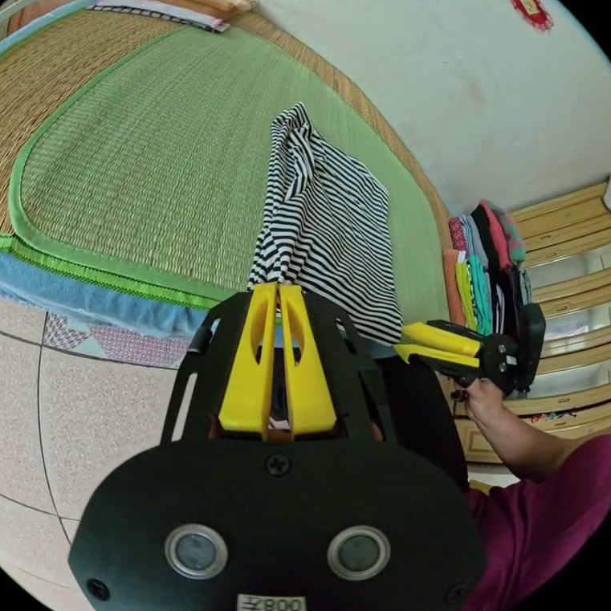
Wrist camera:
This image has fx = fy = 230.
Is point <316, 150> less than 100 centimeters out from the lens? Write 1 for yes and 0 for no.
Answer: 1
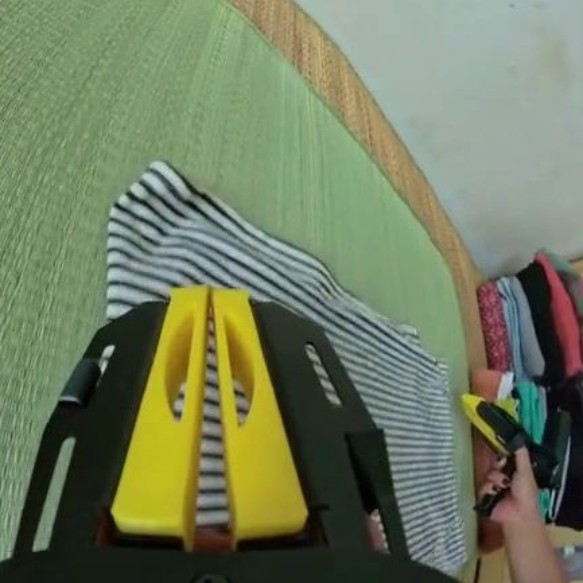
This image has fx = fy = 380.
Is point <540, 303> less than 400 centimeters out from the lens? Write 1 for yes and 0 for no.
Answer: 1
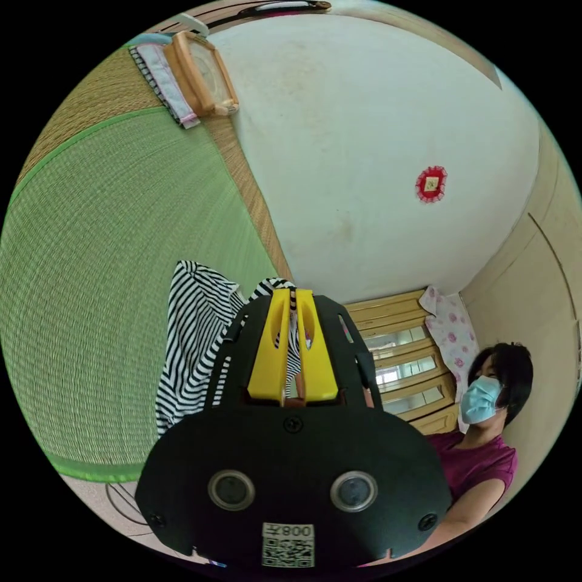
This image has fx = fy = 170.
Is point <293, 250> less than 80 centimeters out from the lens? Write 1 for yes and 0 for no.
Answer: 0
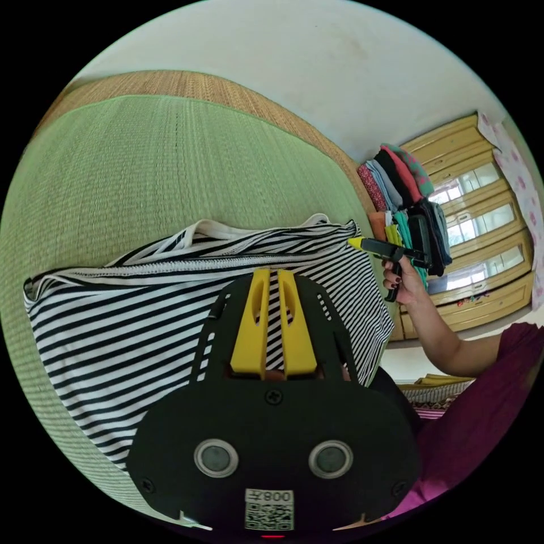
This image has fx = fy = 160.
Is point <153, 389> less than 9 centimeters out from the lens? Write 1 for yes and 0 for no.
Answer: 0
